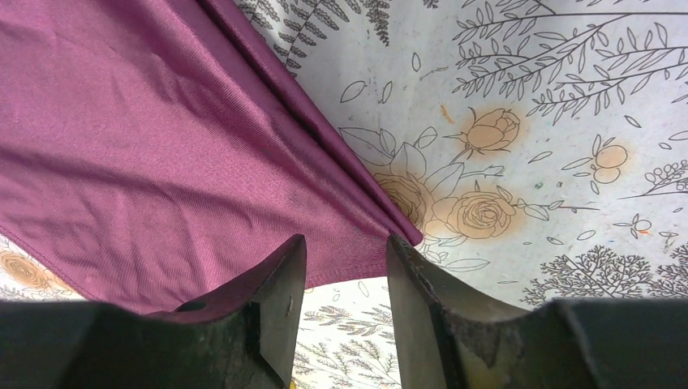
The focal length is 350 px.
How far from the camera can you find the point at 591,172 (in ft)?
0.442

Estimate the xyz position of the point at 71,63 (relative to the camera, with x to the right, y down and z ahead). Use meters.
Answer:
(-0.121, -0.059, 0.152)

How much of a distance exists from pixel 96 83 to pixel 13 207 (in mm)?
132

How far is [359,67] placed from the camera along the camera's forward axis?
0.432ft

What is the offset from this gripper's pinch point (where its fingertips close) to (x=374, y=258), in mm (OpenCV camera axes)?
(14, 12, 29)

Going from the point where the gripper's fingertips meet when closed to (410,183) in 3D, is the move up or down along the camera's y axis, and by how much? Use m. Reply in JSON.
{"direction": "up", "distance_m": 0.025}

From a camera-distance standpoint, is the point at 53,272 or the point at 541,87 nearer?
the point at 541,87

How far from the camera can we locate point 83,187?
197mm

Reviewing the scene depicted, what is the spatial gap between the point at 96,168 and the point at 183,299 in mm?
100

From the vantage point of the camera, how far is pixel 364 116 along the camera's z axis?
142 mm

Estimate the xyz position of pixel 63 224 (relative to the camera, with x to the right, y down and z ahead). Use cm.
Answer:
(-18.0, 1.7, 22.0)

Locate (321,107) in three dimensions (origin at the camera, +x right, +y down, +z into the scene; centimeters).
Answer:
(-1.1, -3.7, 14.3)

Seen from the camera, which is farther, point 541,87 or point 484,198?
point 484,198

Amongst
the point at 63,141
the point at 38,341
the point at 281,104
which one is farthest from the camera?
the point at 63,141

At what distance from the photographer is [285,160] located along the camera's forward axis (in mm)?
152

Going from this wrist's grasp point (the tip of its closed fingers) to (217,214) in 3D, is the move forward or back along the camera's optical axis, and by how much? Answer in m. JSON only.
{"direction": "forward", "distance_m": 0.035}

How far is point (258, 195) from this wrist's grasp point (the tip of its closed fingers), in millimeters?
51

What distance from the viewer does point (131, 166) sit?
17.9 cm

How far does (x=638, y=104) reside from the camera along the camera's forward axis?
4.68 inches

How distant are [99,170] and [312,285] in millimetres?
131

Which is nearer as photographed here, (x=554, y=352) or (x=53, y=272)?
(x=554, y=352)

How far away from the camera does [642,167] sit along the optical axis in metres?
0.130

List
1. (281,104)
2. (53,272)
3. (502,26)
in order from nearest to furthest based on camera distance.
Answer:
(502,26) < (281,104) < (53,272)

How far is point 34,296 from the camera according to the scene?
28.5cm

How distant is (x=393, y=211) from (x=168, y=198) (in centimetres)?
11.9

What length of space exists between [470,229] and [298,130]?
8.9 cm

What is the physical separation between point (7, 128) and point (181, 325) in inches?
8.49
